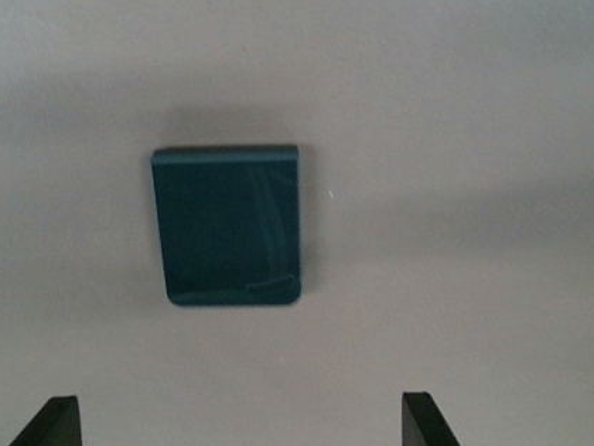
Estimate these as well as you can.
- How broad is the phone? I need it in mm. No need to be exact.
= 70
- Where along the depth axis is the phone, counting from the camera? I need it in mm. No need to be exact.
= 270
